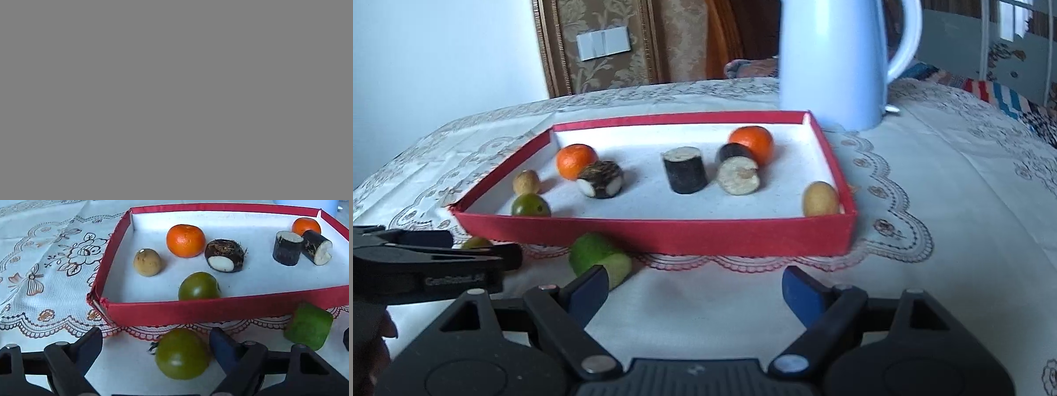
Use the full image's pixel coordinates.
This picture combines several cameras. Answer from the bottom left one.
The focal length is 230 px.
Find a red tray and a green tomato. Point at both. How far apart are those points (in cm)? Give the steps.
Red tray: pixel (235, 310), depth ≈ 16.4 cm
Green tomato: pixel (198, 286), depth ≈ 17.3 cm
Difference across the image ≈ 3.2 cm
Depth difference = 17.3 - 16.4 = 0.9 cm
Distance = √(difference across the image² + depth difference²) = √(3.2² + 0.9²) = 3.3 cm
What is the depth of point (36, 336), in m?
0.178
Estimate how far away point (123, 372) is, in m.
0.149
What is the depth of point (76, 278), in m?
0.246
